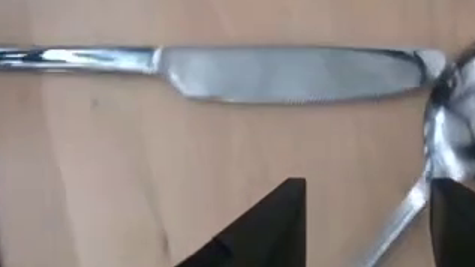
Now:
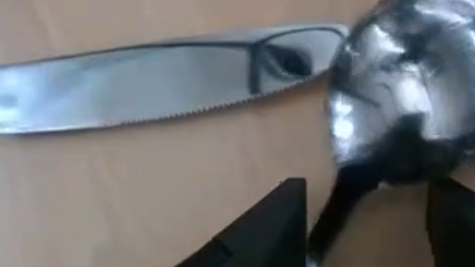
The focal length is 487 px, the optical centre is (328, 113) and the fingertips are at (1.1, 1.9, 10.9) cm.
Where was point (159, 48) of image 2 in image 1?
[305, 50]
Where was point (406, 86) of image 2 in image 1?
out of view
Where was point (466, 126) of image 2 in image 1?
out of view
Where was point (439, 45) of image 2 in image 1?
out of view
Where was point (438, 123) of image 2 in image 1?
out of view
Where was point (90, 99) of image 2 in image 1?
[254, 81]
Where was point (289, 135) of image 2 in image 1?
[395, 127]
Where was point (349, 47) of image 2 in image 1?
[456, 73]
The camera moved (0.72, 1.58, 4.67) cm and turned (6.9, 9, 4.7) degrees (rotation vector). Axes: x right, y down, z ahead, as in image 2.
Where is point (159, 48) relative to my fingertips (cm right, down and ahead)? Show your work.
In image 1: (305, 50)
Lens distortion: small
Corrected for the turn = (305, 50) rotated by (-6.9, -9, -4.7) degrees = (225, 114)
Disparity in x = 225 - 159 = 66 px
Pixels from centre = 225 - 328 = -103 px
Depth = (focal length * move right - pixels from centre * move ahead) / disparity = (487 * 0.72 - (-103) * 4.67) / 66 = (350.64 - (-481.01)) / 66 = 831.65 / 66 = 12.6 cm
Right of the camera = (x - centre x) * depth / focal length = (159 - 328) * 12.6 / 487 = -4.4 cm
Down from the camera = (y - centre y) * depth / focal length = (48 - 113) * 12.6 / 487 = -1.7 cm
Offset = (right, down, depth) - fingertips = (-4.4, -1.7, 12.6) - (1.1, 1.9, 10.9) = (-5.5, -3.6, 1.7) cm
Between the fingers? no
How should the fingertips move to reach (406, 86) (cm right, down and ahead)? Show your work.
In image 1: out of view, so can't triangulate
Depth: about 10.1 cm
Right of the camera = (x - centre x) * depth / focal length = (406 - 328) * 10.1 / 487 = 1.6 cm
Down from the camera = (y - centre y) * depth / focal length = (86 - 113) * 10.1 / 487 = -0.6 cm
Offset = (right, down, depth) - fingertips = (1.6, -0.6, 10.1) - (1.1, 1.9, 10.9) = (0.5, -2.5, -0.8) cm
Between the fingers? no
